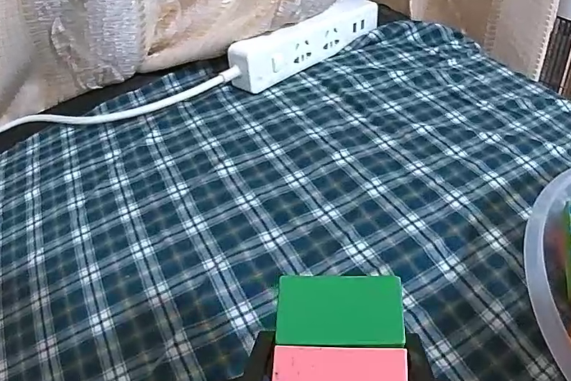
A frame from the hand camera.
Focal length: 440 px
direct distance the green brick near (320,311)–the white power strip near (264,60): 32 centimetres.
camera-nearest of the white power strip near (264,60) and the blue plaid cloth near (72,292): The blue plaid cloth.
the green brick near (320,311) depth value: 11 centimetres.
